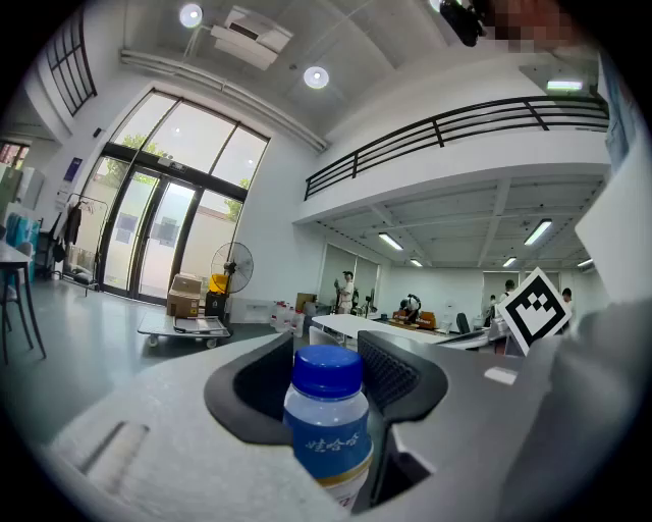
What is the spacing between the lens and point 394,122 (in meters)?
2.363

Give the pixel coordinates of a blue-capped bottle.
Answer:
(326,430)

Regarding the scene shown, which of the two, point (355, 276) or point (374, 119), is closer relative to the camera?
point (374, 119)

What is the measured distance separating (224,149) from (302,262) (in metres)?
3.517

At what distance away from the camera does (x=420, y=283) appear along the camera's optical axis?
21.421ft

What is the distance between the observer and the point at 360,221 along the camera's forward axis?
149.37 inches

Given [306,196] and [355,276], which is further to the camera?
[355,276]

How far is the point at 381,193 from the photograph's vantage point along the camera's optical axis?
2.028 metres

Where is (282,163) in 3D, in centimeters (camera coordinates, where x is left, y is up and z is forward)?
(119.3, 259.5, 370.3)

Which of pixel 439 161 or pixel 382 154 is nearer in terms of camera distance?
pixel 439 161

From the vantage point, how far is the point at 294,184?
3.939 m

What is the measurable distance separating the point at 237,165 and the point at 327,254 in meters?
3.543

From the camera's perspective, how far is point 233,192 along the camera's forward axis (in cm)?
308.1

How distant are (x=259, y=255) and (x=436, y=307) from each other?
7118mm

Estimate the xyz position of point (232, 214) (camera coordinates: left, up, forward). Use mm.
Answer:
(2167, 1035, 3168)

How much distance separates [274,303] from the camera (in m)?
3.267

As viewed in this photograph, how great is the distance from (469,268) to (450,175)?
6.140 m

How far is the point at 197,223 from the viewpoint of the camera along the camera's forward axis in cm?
263.9
